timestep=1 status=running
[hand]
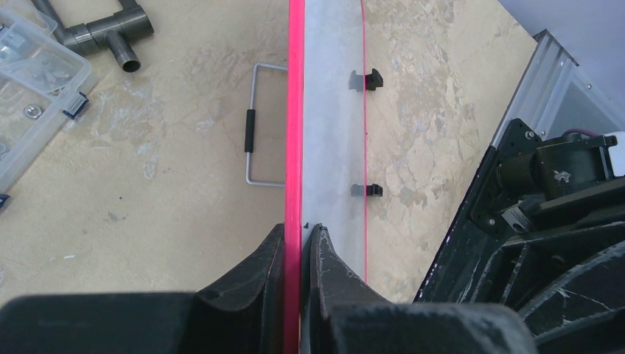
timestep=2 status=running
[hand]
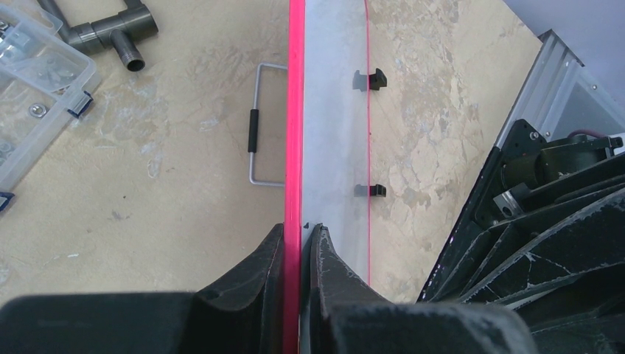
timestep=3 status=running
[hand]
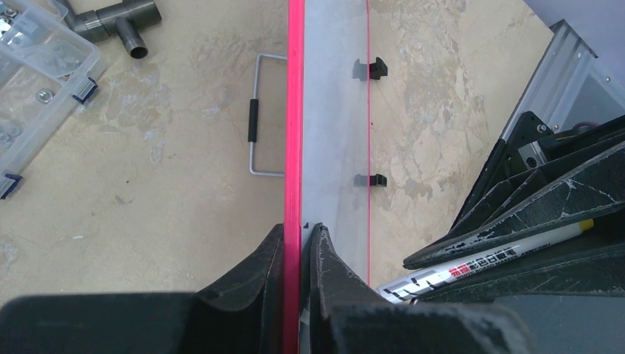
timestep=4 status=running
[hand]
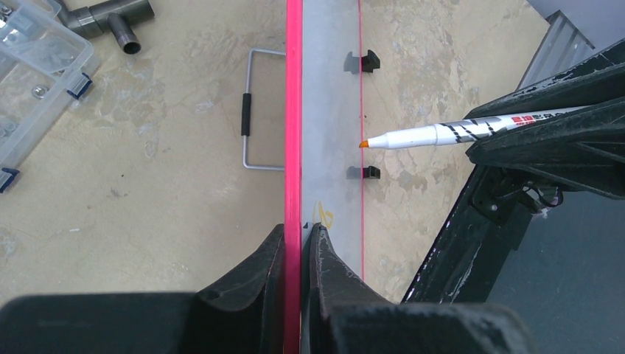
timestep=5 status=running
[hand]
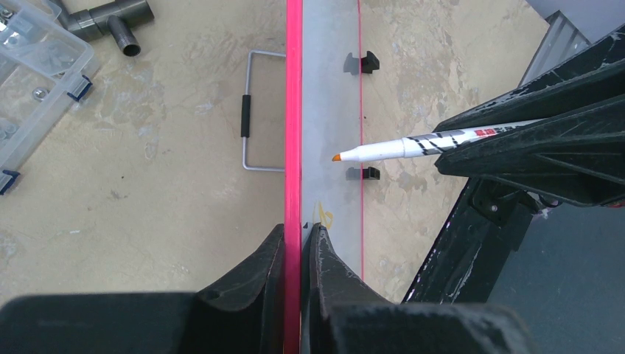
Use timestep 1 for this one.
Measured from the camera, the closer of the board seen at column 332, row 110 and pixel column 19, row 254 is the board seen at column 332, row 110.
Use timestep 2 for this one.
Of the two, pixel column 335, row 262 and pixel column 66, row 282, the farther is pixel column 66, row 282.
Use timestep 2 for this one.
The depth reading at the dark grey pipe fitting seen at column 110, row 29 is 327 mm.
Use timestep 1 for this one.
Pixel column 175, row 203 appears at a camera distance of 349 mm.
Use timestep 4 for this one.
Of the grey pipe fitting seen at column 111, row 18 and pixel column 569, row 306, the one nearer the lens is the grey pipe fitting seen at column 111, row 18.
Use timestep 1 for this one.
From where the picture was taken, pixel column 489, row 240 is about 480 mm away.
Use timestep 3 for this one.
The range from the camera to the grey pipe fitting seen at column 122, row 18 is 334 mm.
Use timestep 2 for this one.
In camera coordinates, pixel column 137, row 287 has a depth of 329 mm.
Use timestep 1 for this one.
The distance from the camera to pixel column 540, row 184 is 424 mm.
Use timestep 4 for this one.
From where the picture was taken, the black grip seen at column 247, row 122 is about 386 mm away.
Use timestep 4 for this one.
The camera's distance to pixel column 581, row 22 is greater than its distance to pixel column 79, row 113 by 211 mm.
